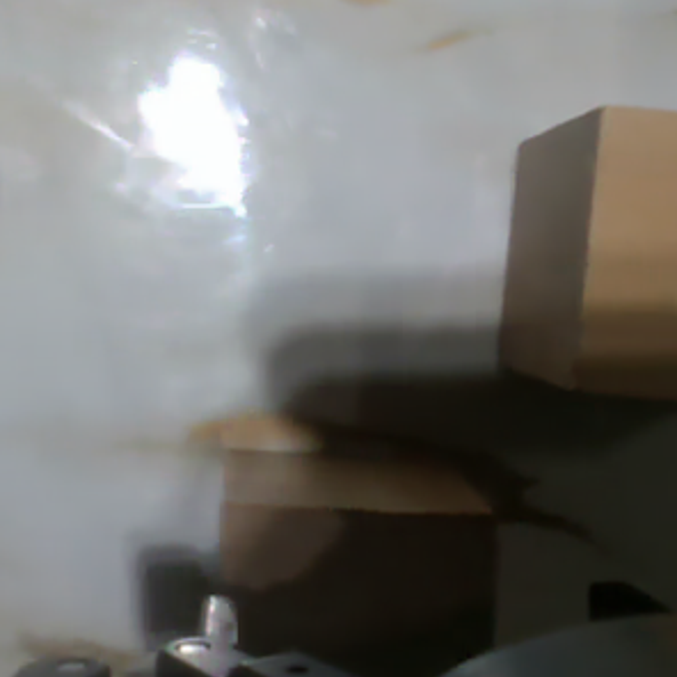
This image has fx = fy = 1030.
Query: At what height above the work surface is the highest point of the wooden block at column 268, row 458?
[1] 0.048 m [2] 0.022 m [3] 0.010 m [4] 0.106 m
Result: 1
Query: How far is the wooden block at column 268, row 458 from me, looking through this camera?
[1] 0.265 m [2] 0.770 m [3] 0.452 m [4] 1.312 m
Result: 1
